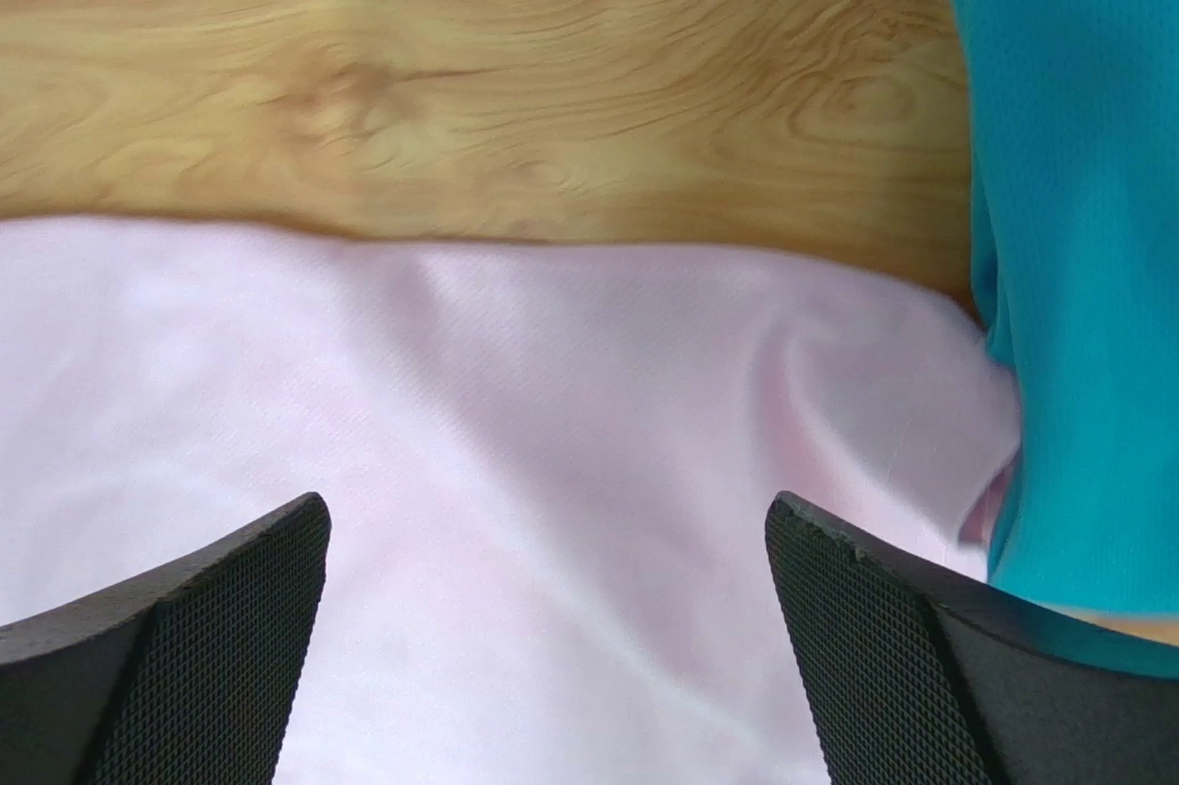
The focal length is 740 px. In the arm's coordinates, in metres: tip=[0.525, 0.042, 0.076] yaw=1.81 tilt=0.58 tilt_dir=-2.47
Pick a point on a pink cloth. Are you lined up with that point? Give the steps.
Pink cloth: at (546, 410)
Where the gripper would land: (605, 404)
Error right in the picture ≈ -0.017 m
Error up in the picture ≈ -0.003 m
Picture right, in the arm's axes = (cos(yaw), sin(yaw)) = (cos(1.81), sin(1.81)) = (-0.237, 0.972)
Picture up, in the arm's axes = (-sin(yaw), cos(yaw)) = (-0.972, -0.237)
Move = error right × picture right + error up × picture up = -0.017 × (-0.237, 0.972) + (-0.003) × (-0.972, -0.237) = (0.007, -0.016) m
Target = tip + move = (0.525, 0.042) + (0.007, -0.016) = (0.532, 0.026) m
Distance to move = √(0.007² + (-0.016)²) = 0.017 m
Lined up (within 0.02 m)? 0.017 < 0.02, so yes
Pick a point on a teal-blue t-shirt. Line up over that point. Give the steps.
Teal-blue t-shirt: at (1127, 89)
Where the gripper would land: (605, 404)
Error right in the picture ≈ 0.091 m
Error up in the picture ≈ 0.074 m
Picture right, in the arm's axes = (cos(yaw), sin(yaw)) = (cos(1.81), sin(1.81)) = (-0.237, 0.972)
Picture up, in the arm's axes = (-sin(yaw), cos(yaw)) = (-0.972, -0.237)
Move = error right × picture right + error up × picture up = 0.091 × (-0.237, 0.972) + 0.074 × (-0.972, -0.237) = (-0.093, 0.071) m
Target = tip + move = (0.525, 0.042) + (-0.093, 0.071) = (0.432, 0.113) m
Distance to move = √((-0.093)² + 0.071²) = 0.117 m
Already lined up (within 0.02 m)? 0.117 ≥ 0.02, so no
